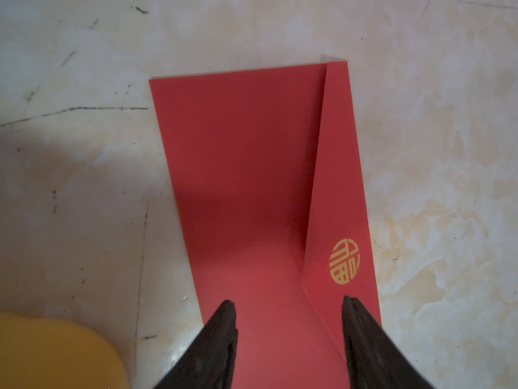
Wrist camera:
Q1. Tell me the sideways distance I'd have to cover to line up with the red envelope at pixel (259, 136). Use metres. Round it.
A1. left by 0.02 metres

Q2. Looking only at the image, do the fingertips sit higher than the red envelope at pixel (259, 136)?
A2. no

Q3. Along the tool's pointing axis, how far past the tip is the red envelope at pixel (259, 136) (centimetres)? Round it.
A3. 6 centimetres

